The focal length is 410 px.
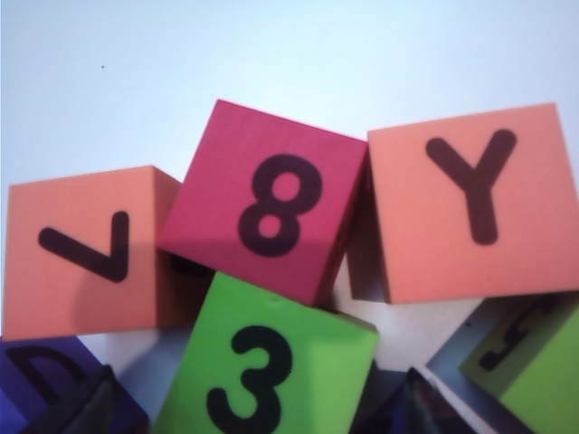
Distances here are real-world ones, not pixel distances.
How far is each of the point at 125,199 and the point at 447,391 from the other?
12.9 centimetres

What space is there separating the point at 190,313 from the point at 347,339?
63mm

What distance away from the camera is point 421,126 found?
0.383 feet

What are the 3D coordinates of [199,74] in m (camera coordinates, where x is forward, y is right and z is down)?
(0.191, -0.045, -0.067)

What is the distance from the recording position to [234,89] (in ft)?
0.611

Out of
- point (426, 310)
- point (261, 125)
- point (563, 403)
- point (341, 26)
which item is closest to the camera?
point (563, 403)

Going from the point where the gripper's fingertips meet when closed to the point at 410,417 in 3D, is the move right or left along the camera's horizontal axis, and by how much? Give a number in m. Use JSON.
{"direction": "right", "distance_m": 0.036}

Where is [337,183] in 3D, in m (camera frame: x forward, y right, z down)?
(0.119, 0.012, -0.010)

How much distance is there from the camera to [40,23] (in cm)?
21.3

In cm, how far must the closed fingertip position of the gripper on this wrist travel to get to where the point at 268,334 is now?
1.9

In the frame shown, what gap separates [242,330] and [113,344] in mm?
87

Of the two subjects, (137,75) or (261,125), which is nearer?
(261,125)

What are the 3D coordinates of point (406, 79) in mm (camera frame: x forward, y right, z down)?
(174, 46, -59)

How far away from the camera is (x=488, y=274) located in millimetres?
107

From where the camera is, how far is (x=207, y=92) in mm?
188

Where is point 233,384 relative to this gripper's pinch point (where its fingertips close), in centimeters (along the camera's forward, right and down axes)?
(1.8, -0.8, 0.8)

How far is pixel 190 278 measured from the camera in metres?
0.149

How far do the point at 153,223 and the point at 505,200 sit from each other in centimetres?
10.1

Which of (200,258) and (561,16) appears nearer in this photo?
(200,258)

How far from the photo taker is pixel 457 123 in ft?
0.379

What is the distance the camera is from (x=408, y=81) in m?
0.173

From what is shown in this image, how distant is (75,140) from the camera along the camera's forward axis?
19.5 centimetres

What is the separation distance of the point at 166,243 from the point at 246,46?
11.0 cm

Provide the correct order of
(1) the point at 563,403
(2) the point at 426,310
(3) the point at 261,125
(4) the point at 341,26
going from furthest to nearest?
(4) the point at 341,26
(2) the point at 426,310
(3) the point at 261,125
(1) the point at 563,403

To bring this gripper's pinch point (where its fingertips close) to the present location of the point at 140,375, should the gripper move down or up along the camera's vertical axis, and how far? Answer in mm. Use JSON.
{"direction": "down", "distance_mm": 26}

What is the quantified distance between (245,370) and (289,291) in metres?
0.024
